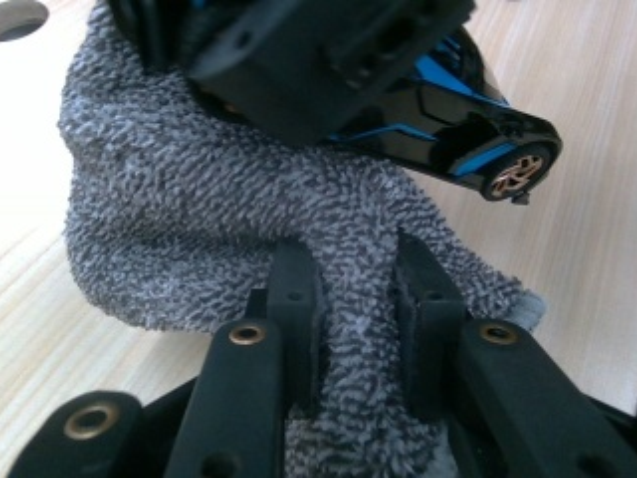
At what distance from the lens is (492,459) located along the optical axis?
2.48 inches

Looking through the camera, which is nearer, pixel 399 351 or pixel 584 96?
pixel 399 351

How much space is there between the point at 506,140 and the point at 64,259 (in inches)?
7.40

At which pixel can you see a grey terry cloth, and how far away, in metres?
(184, 218), 0.097 metres

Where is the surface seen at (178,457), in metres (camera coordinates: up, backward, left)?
(-0.024, -0.047, 0.016)

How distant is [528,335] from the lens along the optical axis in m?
0.072

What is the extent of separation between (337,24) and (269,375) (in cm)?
5.1

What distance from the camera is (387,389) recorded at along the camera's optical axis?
0.265ft

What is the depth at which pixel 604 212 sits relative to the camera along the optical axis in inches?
8.43

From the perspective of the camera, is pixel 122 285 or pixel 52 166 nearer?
pixel 122 285

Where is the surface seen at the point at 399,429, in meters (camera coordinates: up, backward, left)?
(-0.035, -0.079, -0.015)

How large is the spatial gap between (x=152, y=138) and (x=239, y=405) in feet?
0.197

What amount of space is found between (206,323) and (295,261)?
0.094 ft

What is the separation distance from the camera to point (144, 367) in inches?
6.73

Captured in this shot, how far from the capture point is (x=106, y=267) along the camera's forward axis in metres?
0.104

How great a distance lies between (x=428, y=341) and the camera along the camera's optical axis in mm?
76

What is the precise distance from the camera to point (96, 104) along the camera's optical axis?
9.1 centimetres
